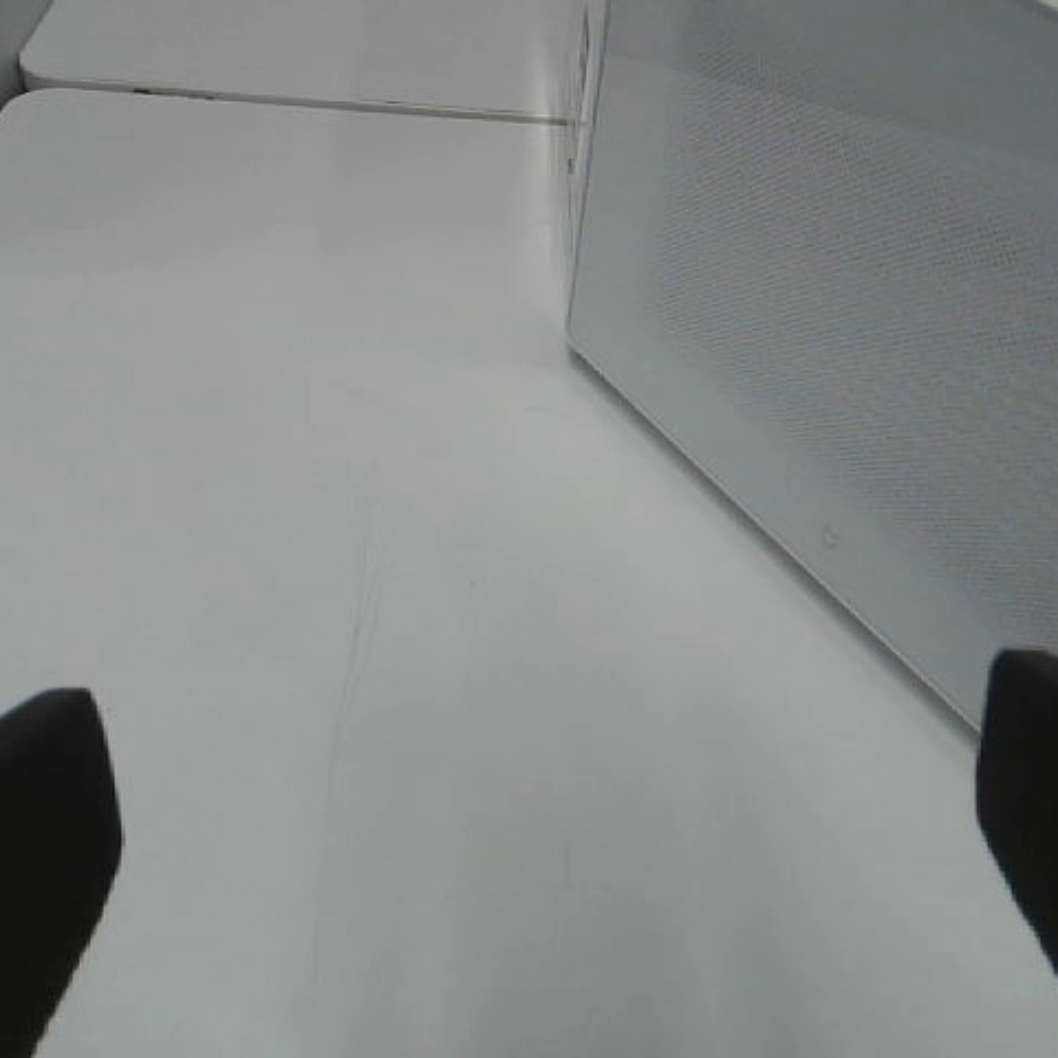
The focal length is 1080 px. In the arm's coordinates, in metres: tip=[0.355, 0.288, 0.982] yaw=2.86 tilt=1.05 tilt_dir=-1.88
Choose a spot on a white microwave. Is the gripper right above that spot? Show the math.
White microwave: at (922, 254)
Going straight down, the gripper lands: below the picture
Gap right in the picture ≈ 0.130 m
Gap up in the picture ≈ 0.235 m
Picture right, in the arm's axes = (cos(yaw), sin(yaw)) = (cos(2.86), sin(2.86)) = (-0.961, 0.278)
Picture up, in the arm's axes = (-sin(yaw), cos(yaw)) = (-0.278, -0.961)
Move = gap right × picture right + gap up × picture up = 0.130 × (-0.961, 0.278) + 0.235 × (-0.278, -0.961) = (-0.190, -0.190) m
Goal = tip + move = (0.355, 0.288) + (-0.190, -0.190) = (0.165, 0.098) m
Length of the move = √((-0.190)² + (-0.190)²) = 0.269 m
Lined up (within 0.02 m)? 0.269 ≥ 0.02, so no
